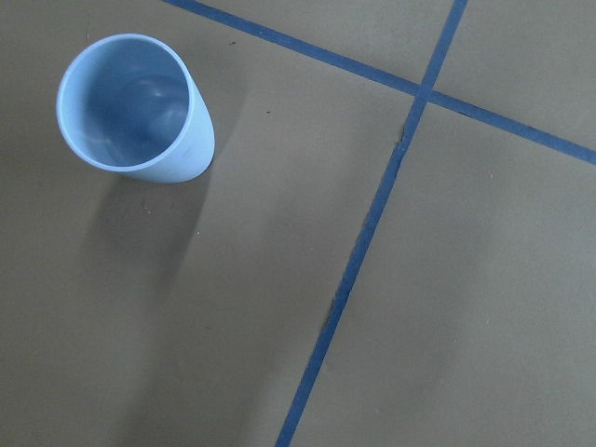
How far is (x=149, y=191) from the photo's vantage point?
343 millimetres

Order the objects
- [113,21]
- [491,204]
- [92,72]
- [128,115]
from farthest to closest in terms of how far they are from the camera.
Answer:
[113,21] > [491,204] > [128,115] > [92,72]

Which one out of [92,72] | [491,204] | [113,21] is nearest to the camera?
[92,72]

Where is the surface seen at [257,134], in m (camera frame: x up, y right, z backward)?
(0.070, -0.033, -0.343)

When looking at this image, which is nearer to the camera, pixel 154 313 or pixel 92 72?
pixel 92 72

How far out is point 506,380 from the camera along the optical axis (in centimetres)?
32.2

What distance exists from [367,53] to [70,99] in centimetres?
22.0

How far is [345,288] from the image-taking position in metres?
0.331

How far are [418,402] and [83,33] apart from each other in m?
0.398

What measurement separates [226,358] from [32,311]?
0.158 meters

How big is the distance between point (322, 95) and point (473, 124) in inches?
4.75

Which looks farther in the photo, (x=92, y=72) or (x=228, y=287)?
(x=228, y=287)

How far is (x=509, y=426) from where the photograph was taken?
0.319 meters

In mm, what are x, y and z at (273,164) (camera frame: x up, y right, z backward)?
(46, -20, -341)

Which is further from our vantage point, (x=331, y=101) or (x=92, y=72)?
(x=331, y=101)

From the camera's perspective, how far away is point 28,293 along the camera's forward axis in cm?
33.8

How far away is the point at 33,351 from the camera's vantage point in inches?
13.15

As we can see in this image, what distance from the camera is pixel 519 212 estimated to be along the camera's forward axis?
332 mm

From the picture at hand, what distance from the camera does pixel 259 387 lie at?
32.7 centimetres

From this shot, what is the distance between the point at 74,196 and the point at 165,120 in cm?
9.6

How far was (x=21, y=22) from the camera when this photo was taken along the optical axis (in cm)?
35.7

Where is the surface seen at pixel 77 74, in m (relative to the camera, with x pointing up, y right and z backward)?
(0.086, -0.128, -0.249)

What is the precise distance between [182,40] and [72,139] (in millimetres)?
152
